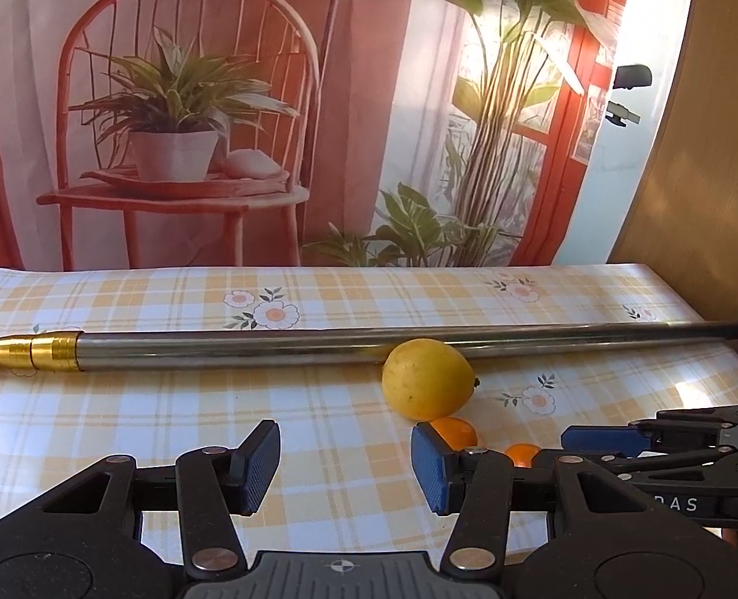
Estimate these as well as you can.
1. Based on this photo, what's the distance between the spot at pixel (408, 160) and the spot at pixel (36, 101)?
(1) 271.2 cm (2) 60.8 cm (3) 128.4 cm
(2) 60.8 cm
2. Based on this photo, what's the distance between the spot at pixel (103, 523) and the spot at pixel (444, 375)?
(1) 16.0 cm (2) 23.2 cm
(2) 23.2 cm
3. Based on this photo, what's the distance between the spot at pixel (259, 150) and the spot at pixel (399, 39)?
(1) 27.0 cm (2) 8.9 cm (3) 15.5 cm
(1) 27.0 cm
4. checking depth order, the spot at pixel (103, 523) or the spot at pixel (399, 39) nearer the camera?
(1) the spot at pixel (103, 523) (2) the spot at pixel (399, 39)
(1) the spot at pixel (103, 523)
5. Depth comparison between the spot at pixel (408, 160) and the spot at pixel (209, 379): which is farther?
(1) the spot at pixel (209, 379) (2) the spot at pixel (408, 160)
(2) the spot at pixel (408, 160)
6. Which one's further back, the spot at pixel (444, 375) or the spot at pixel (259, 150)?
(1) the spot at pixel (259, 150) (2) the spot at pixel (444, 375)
(1) the spot at pixel (259, 150)
